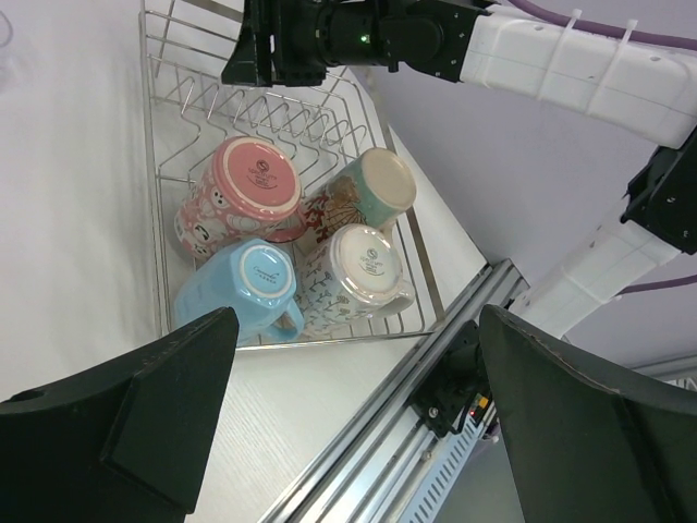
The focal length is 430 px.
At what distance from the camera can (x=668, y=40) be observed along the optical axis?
12.21 inches

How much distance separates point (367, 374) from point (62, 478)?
48.9 cm

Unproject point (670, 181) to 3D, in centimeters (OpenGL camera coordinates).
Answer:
(23.5, 6.0, -31.3)

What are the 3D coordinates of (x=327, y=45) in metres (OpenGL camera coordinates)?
(-0.025, 0.205, -0.399)

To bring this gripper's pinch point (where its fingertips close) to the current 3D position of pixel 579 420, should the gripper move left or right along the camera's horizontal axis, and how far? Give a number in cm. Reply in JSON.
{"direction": "right", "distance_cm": 4.3}

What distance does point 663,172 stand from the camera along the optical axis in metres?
0.323

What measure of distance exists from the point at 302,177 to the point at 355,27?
0.835ft

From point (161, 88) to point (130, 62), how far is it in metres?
0.045

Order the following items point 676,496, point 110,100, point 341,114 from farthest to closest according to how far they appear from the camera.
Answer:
point 341,114
point 110,100
point 676,496

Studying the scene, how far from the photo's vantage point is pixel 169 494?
0.097 m

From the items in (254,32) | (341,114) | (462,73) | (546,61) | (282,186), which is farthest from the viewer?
(341,114)

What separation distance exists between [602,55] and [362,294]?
264 mm

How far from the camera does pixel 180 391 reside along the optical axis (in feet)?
0.339

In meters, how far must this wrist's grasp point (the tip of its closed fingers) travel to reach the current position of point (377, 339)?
0.401

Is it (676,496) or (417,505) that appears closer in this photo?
(676,496)

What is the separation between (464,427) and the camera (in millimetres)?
592

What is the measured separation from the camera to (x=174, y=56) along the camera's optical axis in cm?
55.9

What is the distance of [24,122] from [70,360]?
24.3cm

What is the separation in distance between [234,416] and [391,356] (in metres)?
0.227

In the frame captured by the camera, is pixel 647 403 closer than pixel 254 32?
Yes

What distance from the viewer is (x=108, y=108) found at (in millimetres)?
474

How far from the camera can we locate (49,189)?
405 mm

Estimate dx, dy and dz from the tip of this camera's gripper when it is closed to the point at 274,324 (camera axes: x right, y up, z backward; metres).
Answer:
(-0.075, -0.039, -0.251)

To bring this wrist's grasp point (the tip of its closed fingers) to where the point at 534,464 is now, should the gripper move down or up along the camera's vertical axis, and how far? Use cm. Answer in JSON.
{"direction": "down", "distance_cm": 3.0}

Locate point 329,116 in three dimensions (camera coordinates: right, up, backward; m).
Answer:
(-0.040, 0.238, -0.692)

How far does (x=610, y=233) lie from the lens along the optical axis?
0.375 meters

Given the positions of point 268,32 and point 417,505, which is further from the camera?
point 417,505
